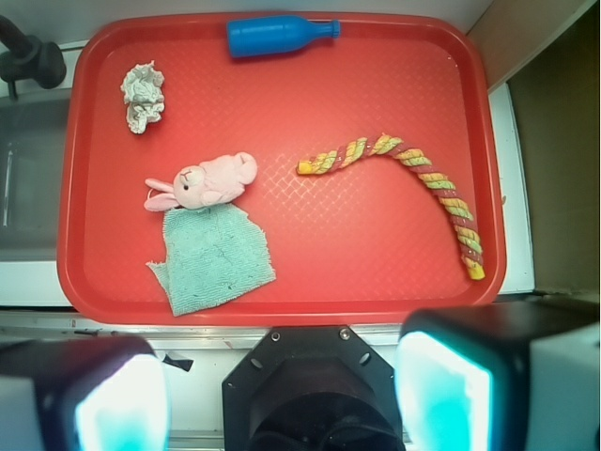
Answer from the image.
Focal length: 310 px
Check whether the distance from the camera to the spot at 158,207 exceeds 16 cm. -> Yes
